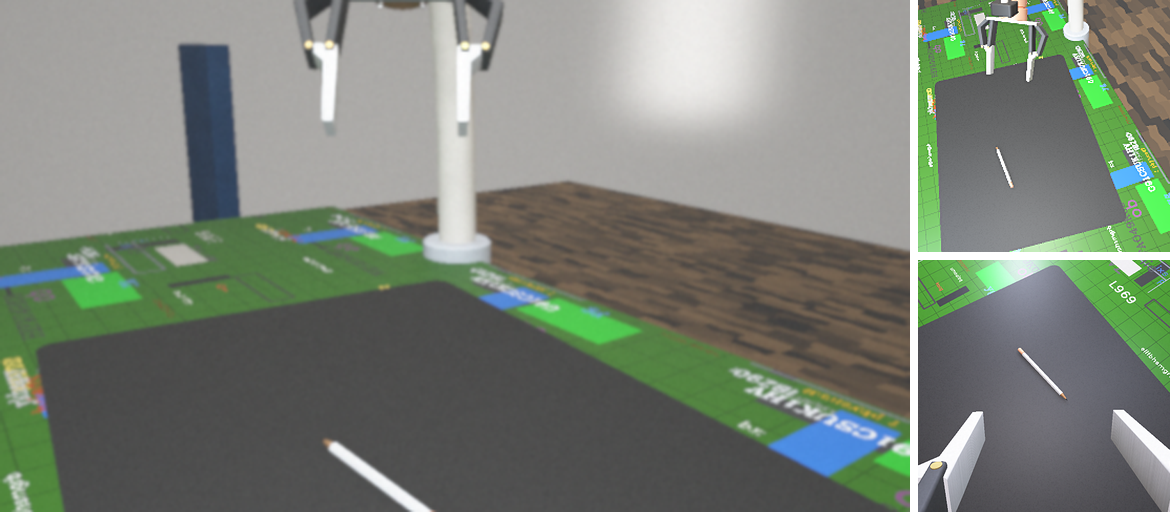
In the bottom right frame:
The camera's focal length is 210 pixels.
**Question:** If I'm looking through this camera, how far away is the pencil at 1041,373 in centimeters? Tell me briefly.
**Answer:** The pencil at 1041,373 sits about 38.2 centimetres away.

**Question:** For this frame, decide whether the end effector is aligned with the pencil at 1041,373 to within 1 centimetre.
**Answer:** no

